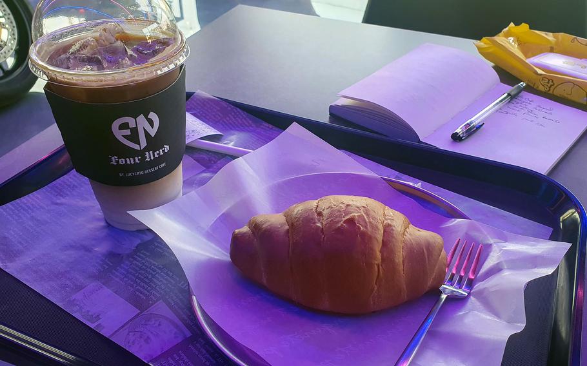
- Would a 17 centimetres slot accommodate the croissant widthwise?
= yes
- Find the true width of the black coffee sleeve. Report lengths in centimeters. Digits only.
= 9.0
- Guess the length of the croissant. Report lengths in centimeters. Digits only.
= 15.2
